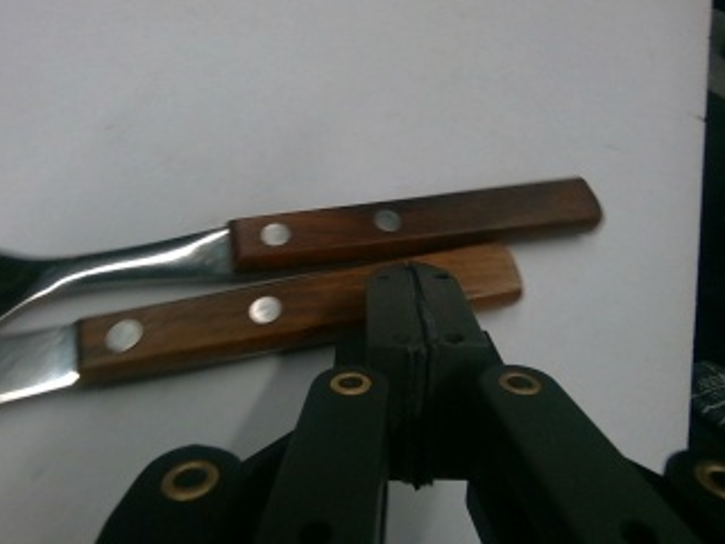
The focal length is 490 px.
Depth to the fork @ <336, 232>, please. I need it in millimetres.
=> 113 mm.
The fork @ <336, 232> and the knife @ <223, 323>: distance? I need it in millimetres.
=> 32 mm.
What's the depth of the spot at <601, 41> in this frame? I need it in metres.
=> 0.183 m.
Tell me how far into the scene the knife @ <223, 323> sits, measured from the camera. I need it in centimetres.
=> 10.0 cm.
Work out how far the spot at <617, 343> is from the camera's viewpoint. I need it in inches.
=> 5.0 in.
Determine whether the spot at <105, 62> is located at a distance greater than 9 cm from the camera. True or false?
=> True.
